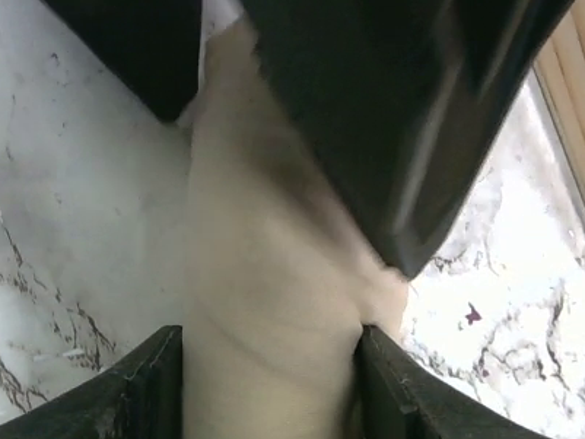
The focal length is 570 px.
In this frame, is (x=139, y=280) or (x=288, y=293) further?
(x=139, y=280)

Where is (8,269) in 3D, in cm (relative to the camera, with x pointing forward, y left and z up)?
(14.3, 7.2, -1.3)

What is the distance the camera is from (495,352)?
180 mm

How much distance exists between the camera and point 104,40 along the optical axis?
0.133 meters

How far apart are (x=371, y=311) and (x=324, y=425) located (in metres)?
0.029

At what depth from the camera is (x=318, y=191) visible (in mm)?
127

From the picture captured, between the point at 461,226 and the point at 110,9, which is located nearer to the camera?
the point at 110,9

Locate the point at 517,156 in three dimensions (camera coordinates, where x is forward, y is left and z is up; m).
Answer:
(0.196, -0.076, 0.021)

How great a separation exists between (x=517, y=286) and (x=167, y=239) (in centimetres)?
11.4

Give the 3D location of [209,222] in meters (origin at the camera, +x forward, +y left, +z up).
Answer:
(0.128, 0.018, -0.001)

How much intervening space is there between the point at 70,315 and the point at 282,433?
63mm

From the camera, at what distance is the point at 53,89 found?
0.155m

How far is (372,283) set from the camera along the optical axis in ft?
0.442

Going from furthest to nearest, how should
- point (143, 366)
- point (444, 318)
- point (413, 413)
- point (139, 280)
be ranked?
1. point (444, 318)
2. point (139, 280)
3. point (143, 366)
4. point (413, 413)

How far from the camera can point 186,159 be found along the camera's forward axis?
0.162m

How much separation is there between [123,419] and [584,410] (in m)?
0.161

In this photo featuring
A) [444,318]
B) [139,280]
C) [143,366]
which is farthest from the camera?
[444,318]

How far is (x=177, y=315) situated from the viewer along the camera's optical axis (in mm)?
153

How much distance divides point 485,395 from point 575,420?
0.037 metres

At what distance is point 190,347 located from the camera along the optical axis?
5.17 inches

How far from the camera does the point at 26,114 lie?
152 mm
